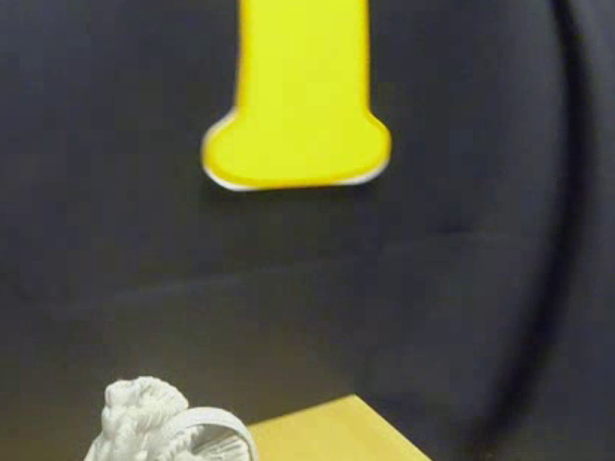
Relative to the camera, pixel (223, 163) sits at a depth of 34.8 centimetres.
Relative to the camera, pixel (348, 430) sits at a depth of 50.5 centimetres.
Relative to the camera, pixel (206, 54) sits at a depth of 31.5 centimetres.
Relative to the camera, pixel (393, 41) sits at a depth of 39.3 centimetres.
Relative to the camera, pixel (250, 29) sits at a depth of 32.3 centimetres.
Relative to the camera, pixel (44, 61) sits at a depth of 26.0 centimetres.
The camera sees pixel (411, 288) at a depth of 51.5 centimetres.
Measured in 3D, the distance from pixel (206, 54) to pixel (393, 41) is 17.4 centimetres.
